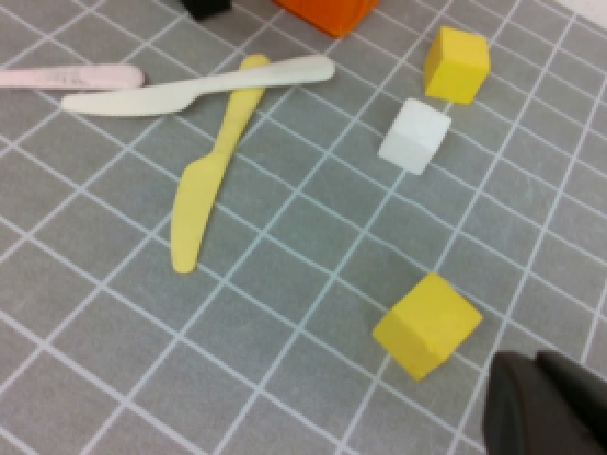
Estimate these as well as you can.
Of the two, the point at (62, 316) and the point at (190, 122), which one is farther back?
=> The point at (190, 122)
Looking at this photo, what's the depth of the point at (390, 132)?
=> 36.3 cm
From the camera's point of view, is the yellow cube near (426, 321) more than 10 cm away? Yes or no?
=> Yes
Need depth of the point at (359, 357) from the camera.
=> 30.2 cm
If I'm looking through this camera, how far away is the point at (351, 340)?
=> 30.6 cm
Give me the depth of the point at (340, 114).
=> 39.3 cm
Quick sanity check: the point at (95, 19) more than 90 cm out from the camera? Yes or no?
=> No
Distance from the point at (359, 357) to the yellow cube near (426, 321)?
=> 4.3 cm
